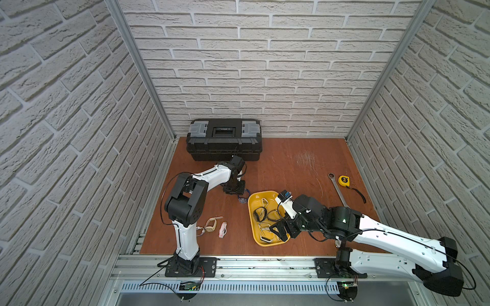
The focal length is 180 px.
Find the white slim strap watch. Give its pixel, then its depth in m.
(265, 203), 0.911 m
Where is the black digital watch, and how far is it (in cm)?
(259, 213), 88.6 cm
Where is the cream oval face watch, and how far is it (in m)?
(262, 238), 0.814 m
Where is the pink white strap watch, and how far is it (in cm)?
(222, 231), 81.6 cm
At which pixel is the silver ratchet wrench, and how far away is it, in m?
(331, 175), 1.041 m
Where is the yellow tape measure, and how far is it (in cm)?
(344, 181), 99.6 cm
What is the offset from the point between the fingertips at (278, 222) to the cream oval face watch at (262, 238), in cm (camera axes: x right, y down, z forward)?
-5.1, 11.3, 10.9
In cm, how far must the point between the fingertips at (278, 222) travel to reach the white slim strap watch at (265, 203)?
20.9
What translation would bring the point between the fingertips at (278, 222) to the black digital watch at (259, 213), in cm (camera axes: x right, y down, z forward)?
-6.3, 2.5, 18.1
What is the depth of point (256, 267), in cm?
77.1
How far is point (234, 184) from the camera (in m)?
0.827
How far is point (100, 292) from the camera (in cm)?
68.8
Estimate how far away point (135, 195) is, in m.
0.882
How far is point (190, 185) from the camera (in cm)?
56.1
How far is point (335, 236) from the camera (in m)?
0.487
